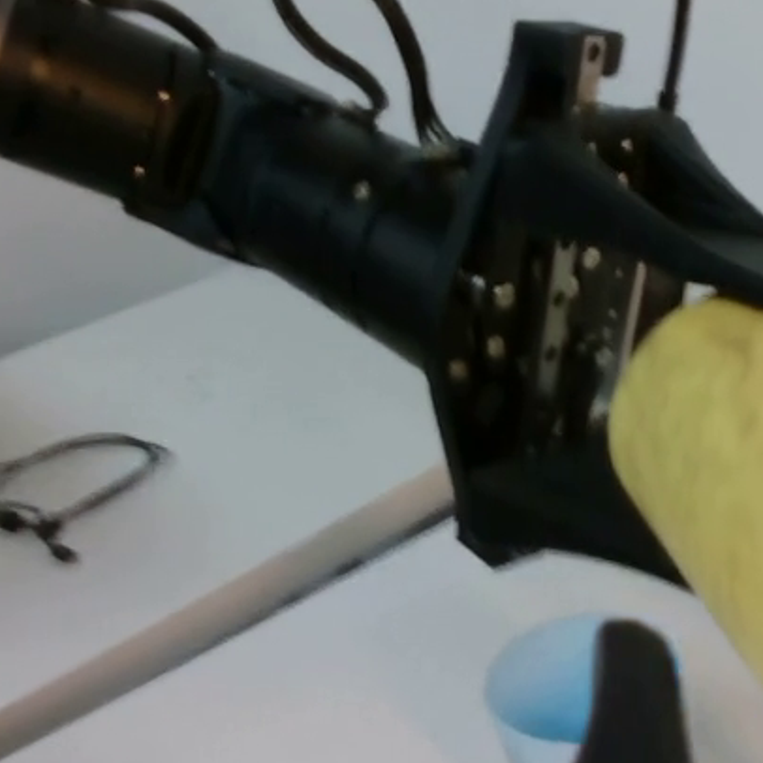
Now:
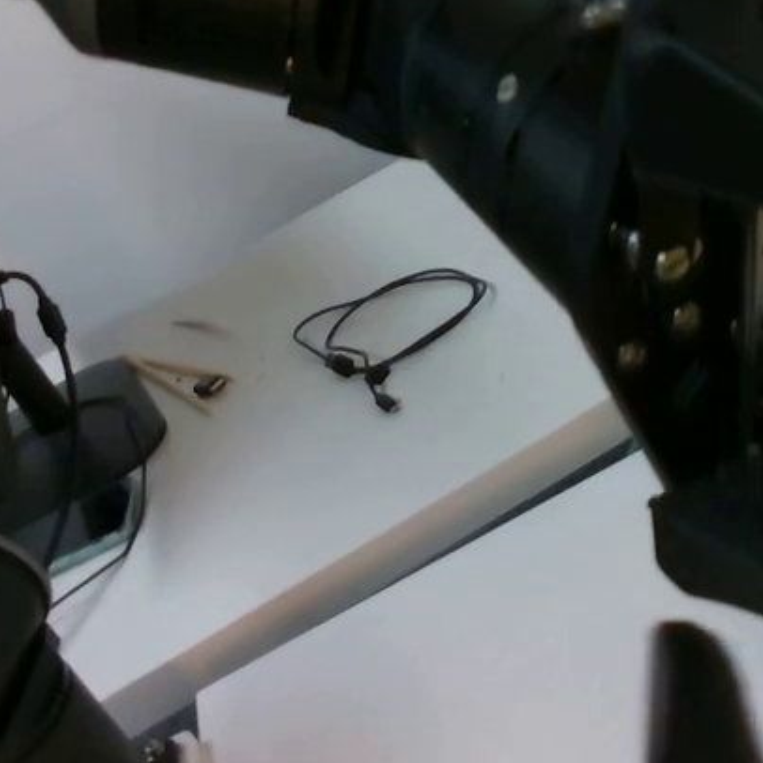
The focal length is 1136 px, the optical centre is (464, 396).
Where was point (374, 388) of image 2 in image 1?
[48, 540]
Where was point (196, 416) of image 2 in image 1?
out of view
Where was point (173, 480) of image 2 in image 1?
out of view
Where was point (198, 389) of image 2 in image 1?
out of view
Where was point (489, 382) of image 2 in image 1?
[172, 532]
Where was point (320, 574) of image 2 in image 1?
out of view
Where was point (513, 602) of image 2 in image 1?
[215, 718]
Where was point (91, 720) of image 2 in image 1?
out of view
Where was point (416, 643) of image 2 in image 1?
out of view
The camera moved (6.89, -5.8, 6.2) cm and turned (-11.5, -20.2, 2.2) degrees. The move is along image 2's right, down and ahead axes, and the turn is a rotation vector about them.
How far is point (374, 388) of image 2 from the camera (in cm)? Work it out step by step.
Match in image 1: (48, 540)
Lens distortion: small
Corrected for the turn = (48, 540) rotated by (11.5, 20.2, -2.2) degrees = (469, 314)
Parallax in x = 469 - 374 = 95 px
Pixels from centre = 469 - 464 = 5 px
Depth = (focal length · move right - pixels from centre · move ahead) / parallax = (1136 · 6.89 - 5 · 6.2) / 95 = (7827.04 - 31) / 95 = 7796.04 / 95 = 82.1 cm
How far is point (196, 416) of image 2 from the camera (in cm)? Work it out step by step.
Match in image 1: out of view, so can't triangulate
Estimated depth ≈ 89.0 cm
